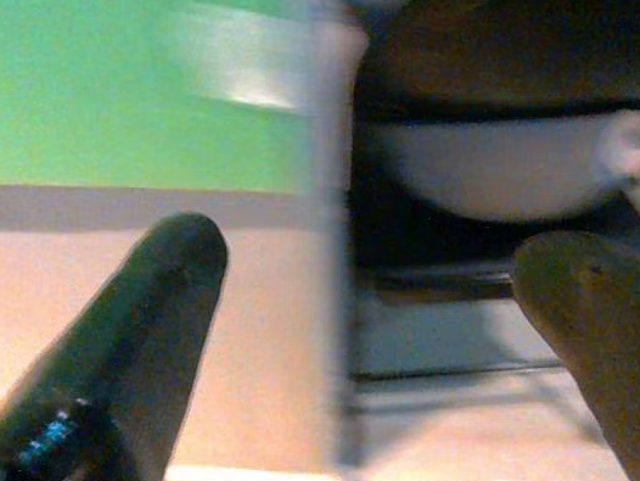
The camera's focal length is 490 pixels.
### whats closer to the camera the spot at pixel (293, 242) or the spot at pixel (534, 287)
the spot at pixel (534, 287)

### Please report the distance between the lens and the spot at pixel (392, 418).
82.4 centimeters

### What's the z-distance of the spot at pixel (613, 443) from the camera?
7.6 centimeters

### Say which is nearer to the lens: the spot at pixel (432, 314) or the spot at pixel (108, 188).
the spot at pixel (108, 188)

